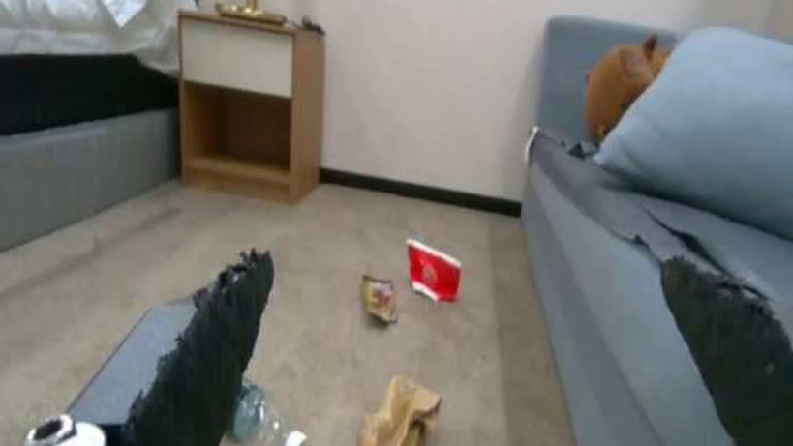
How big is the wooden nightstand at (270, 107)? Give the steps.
True size ~ 47.9 cm
Opposite edges: (180, 104), (321, 109)
Size in pixels = sqrt((321 - 180)**2 + (109 - 104)**2) = 141 px
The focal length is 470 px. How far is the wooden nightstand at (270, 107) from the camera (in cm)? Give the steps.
Distance from the camera = focal length * true size / size in pixels = 470 * 47.9 / 141 = 159.7 cm
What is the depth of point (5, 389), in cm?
70.3
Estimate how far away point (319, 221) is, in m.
1.546
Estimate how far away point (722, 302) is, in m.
0.102
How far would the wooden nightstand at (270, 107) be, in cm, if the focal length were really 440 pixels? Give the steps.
Distance from the camera = focal length * true size / size in pixels = 440 * 47.9 / 141 = 149.5 cm
